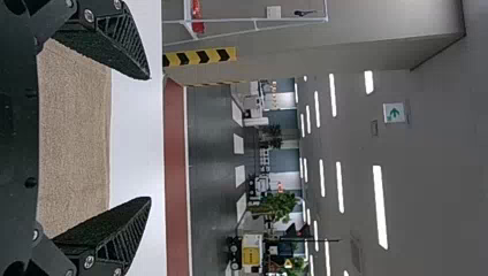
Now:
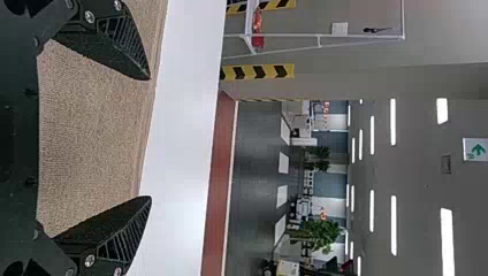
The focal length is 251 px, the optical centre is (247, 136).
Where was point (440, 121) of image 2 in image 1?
[368, 91]
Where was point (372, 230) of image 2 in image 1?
[323, 195]
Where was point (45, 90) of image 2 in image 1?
[39, 84]
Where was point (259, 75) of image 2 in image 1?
[203, 60]
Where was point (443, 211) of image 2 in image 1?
[375, 167]
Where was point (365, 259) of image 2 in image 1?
[320, 221]
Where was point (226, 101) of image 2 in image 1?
[173, 88]
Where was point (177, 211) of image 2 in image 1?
[140, 175]
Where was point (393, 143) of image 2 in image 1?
[334, 115]
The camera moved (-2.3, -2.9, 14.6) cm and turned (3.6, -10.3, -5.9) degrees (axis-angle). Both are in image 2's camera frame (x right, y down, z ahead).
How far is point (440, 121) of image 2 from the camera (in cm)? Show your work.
Match in image 1: (368, 91)
Lens distortion: small
Corrected for the turn = (368, 91) rotated by (-3.6, 10.3, 5.9) degrees = (432, 119)
Disparity in x = 432 − 440 = -8 px, too small to triangulate
Estimated depth ≈ 352.0 cm
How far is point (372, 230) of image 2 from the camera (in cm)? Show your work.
Match in image 1: (323, 195)
Lens distortion: small
Corrected for the turn = (323, 195) rotated by (-3.6, 10.3, 5.9) degrees = (369, 228)
Disparity in x = 369 − 372 = -3 px, too small to triangulate
Estimated depth ≈ 768.8 cm
